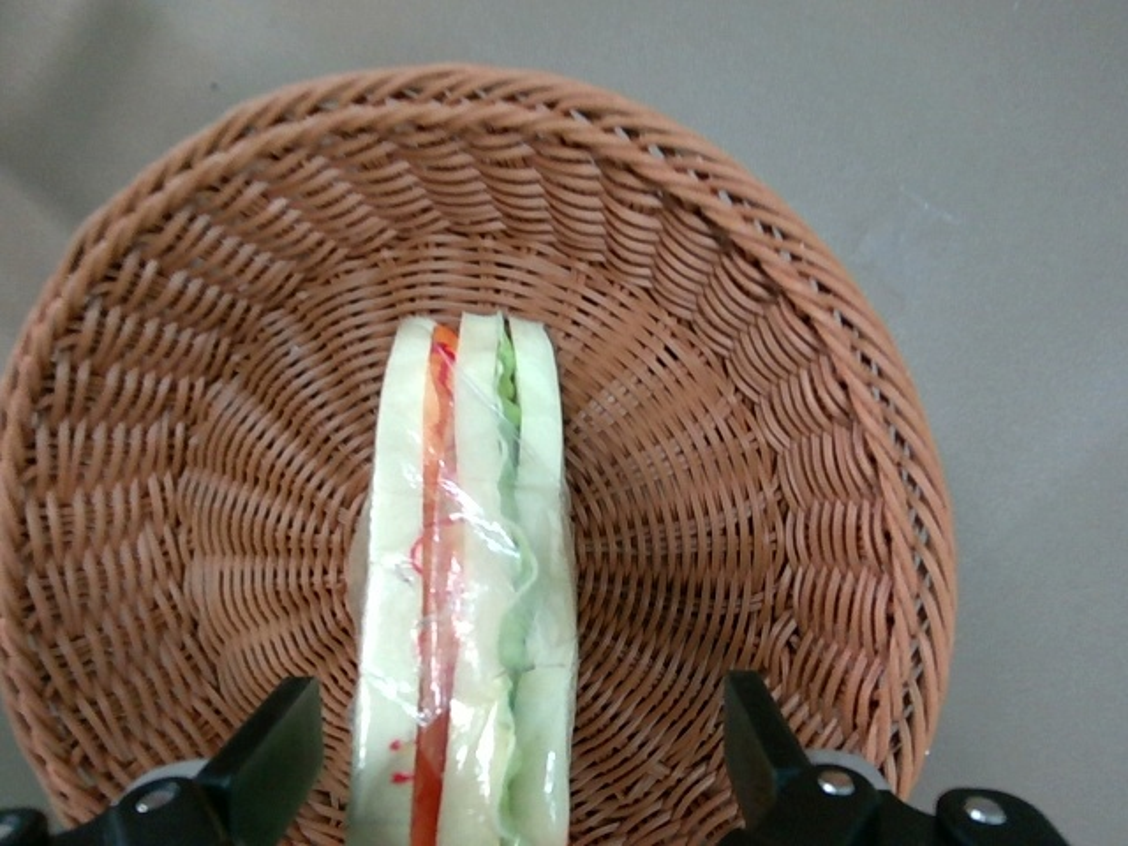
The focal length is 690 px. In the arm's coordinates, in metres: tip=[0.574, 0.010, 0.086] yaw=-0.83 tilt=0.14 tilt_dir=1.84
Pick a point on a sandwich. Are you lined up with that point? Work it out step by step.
Sandwich: pixel (467, 601)
Spot straight below the gripper: (518, 652)
Gap right in the picture ≈ -0.009 m
Gap up in the picture ≈ 0.015 m
Picture right, in the arm's axes = (cos(yaw), sin(yaw)) = (cos(-0.83), sin(-0.83)) = (0.675, -0.738)
Picture up, in the arm's axes = (-sin(yaw), cos(yaw)) = (0.738, 0.675)
Move = gap right × picture right + gap up × picture up = -0.009 × (0.675, -0.738) + 0.015 × (0.738, 0.675) = (0.005, 0.017) m
Goal = tip + move = (0.574, 0.010) + (0.005, 0.017) = (0.579, 0.027) m
Distance to move = √(0.005² + 0.017²) = 0.018 m
Lined up (within 0.02 m)? 0.018 < 0.02, so yes
